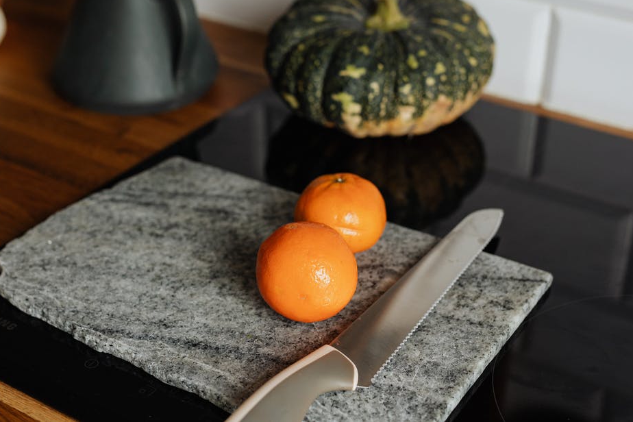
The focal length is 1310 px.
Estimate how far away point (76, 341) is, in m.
0.88
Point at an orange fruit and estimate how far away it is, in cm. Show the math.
Position in the image: (305, 271)
Edge pixels: (265, 238), (346, 304)
Apparent size = sqrt((346 - 265)**2 + (304 - 238)**2) = 104 px
Actual size ~ 6.8 cm
Depth = focal length * actual size / apparent size = 1310 * 6.8 / 104 = 85.7 cm
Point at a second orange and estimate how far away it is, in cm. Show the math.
Position in the image: (345, 208)
Edge pixels: (305, 188), (384, 227)
Apparent size = sqrt((384 - 305)**2 + (227 - 188)**2) = 88 px
Actual size ~ 6.2 cm
Depth = focal length * actual size / apparent size = 1310 * 6.2 / 88 = 92.3 cm
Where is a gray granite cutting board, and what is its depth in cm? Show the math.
Position in the image: (214, 306)
Edge pixels: (5, 249), (502, 343)
Apparent size = sqrt((502 - 5)**2 + (343 - 249)**2) = 506 px
Actual size ~ 35.0 cm
Depth = focal length * actual size / apparent size = 1310 * 35.0 / 506 = 90.6 cm
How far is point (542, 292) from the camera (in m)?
0.91
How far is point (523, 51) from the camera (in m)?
1.18
